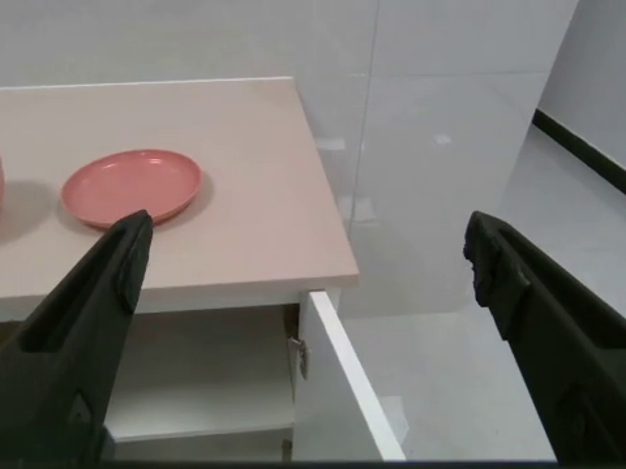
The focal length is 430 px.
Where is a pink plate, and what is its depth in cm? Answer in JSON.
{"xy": [132, 185], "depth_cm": 54.9}
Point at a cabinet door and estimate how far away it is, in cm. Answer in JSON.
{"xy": [343, 384], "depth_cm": 36.9}
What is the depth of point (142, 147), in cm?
63.0
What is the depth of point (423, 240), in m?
1.239
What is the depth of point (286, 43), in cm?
84.2
